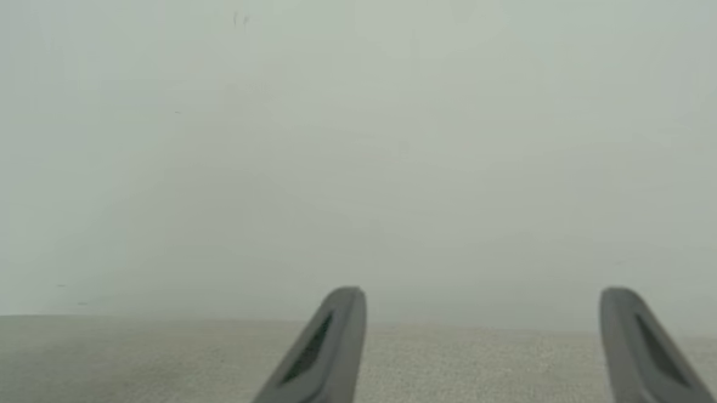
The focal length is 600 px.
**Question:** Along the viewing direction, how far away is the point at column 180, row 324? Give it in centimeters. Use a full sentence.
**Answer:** Seen from the camera, the point at column 180, row 324 lies at a depth of 59.5 cm.

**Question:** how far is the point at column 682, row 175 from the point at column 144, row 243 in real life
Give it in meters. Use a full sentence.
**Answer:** The Euclidean distance from the point at column 144, row 243 to the point at column 682, row 175 measures 0.664 m.

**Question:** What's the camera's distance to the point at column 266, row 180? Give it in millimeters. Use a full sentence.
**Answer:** In this image, the depth of the point at column 266, row 180 is roughly 726 mm.

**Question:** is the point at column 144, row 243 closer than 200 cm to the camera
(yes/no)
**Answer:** yes

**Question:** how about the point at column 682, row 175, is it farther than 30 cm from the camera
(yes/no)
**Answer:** yes

